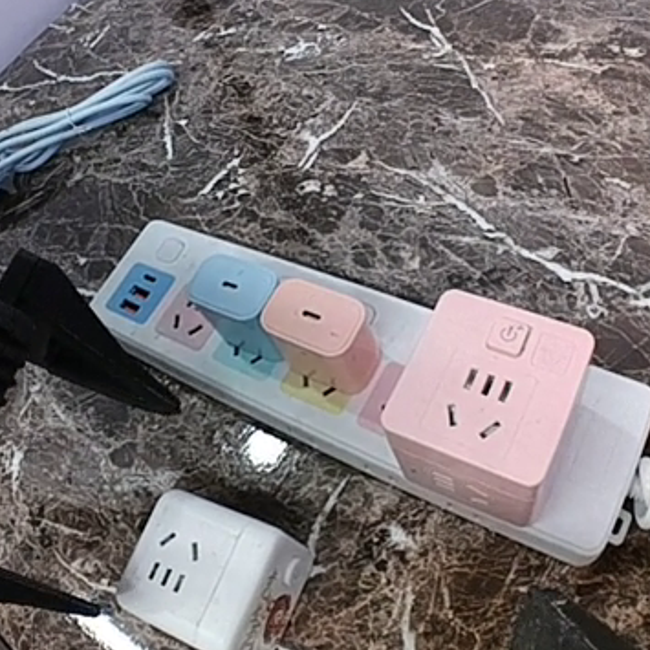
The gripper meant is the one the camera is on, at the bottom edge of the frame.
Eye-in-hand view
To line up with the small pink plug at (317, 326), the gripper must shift right.
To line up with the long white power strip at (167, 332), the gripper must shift left.
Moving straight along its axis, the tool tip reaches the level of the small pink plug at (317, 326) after 16.2 cm.
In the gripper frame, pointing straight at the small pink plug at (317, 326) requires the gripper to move down.
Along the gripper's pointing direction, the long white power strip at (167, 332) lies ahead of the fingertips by 23.4 cm.
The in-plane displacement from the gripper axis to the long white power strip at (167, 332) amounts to 4.6 cm to the left and 6.6 cm down.
